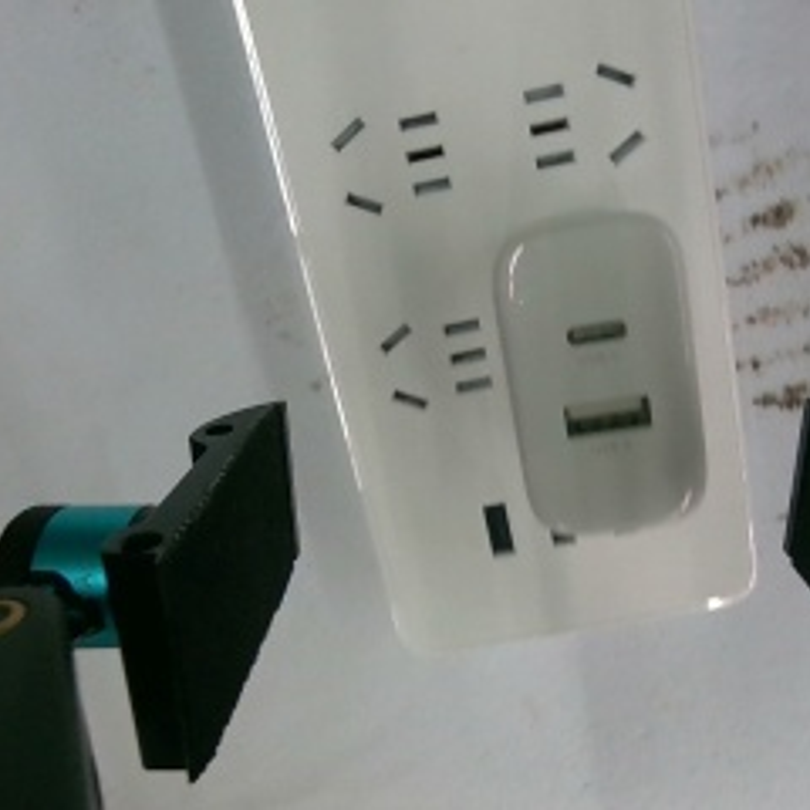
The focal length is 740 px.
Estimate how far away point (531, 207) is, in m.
0.149
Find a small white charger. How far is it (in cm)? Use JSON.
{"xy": [602, 372], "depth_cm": 15.7}
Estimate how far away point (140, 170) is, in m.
0.177
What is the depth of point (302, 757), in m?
0.218
